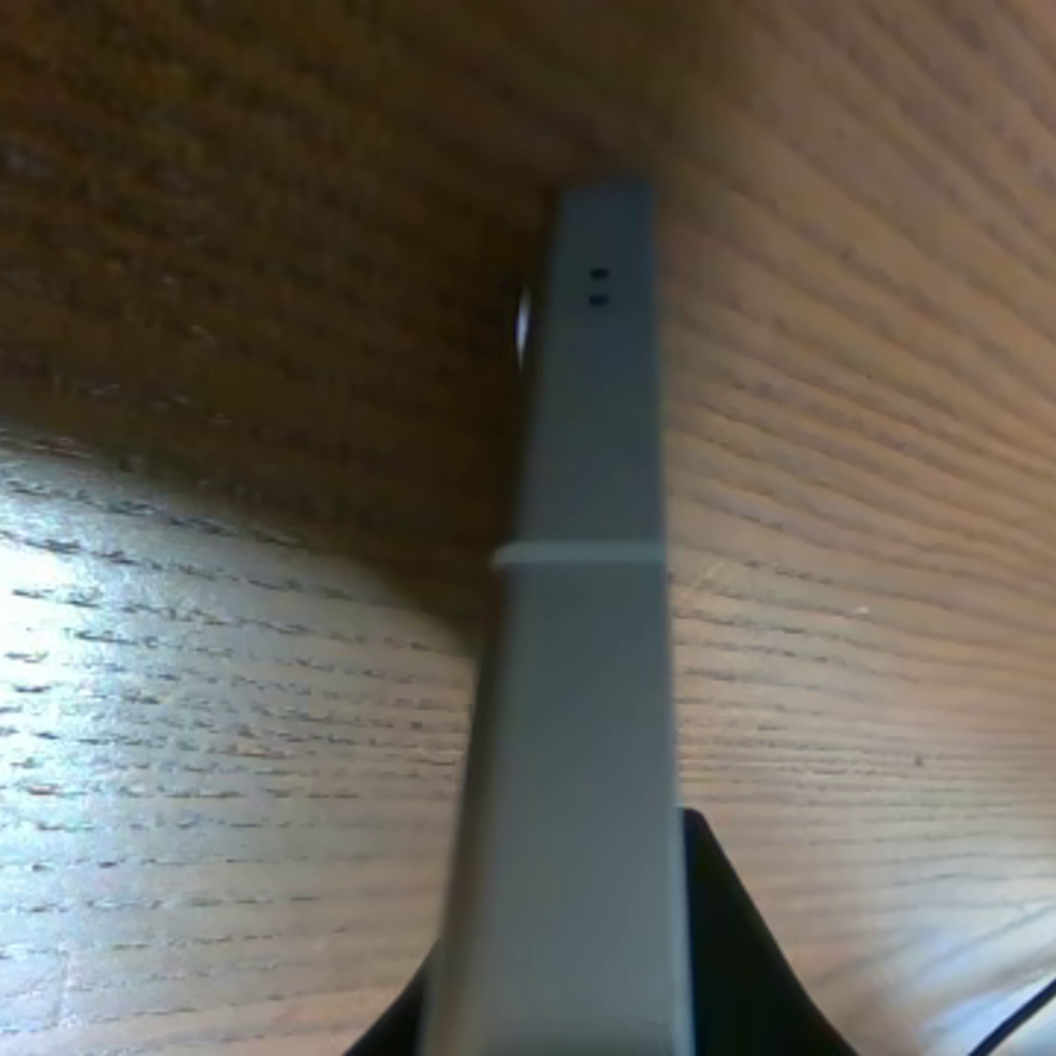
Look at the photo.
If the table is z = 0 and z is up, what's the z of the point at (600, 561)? Its height is 2.8 cm.
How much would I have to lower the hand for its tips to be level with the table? The tips are 2.1 cm up.
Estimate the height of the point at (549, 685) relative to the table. It's 3.3 cm up.
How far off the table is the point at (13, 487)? It's 0.0 cm up.
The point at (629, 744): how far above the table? It's 3.8 cm up.
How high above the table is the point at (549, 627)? Its height is 3.0 cm.
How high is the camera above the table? The camera is at 6.5 cm.
